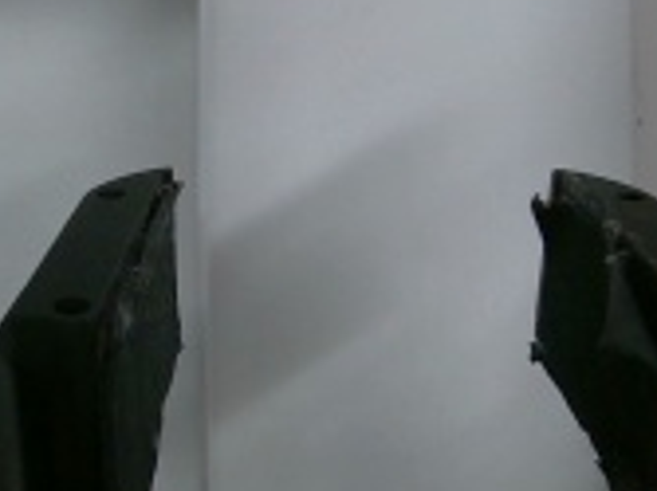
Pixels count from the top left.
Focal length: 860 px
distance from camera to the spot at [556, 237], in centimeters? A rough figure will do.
10
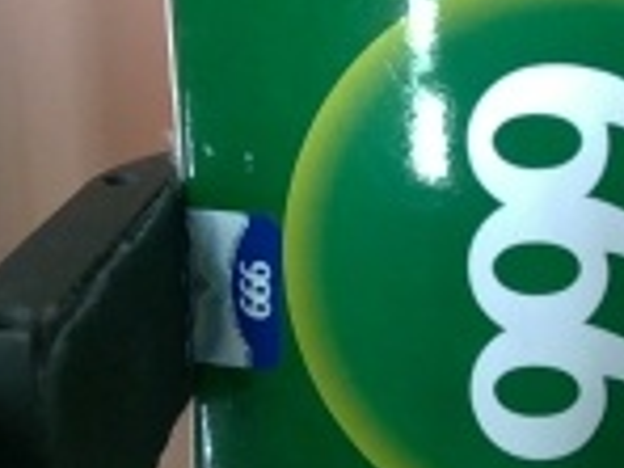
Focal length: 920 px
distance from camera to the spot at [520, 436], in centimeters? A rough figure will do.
8
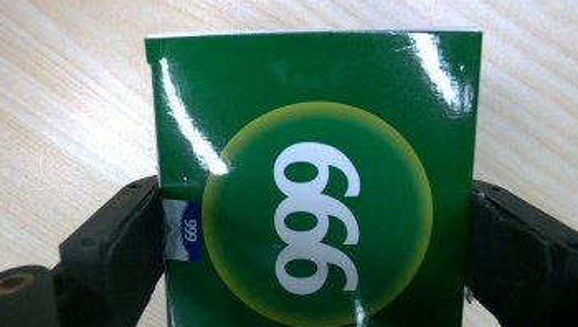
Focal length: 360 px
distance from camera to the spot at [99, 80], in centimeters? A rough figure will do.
15
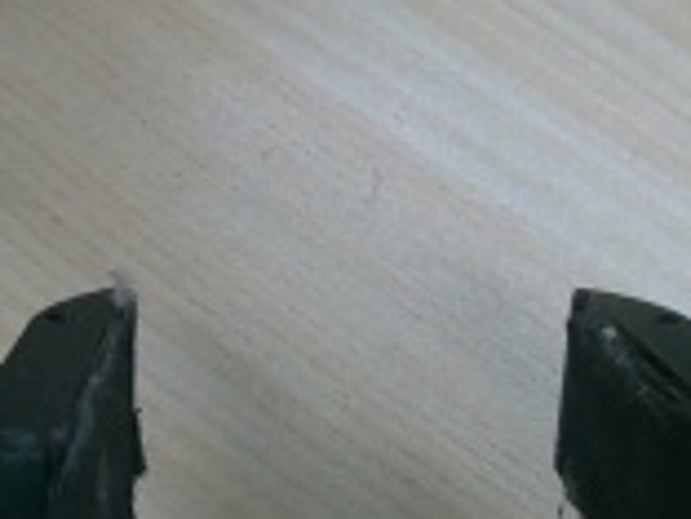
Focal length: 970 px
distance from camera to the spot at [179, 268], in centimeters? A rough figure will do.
14
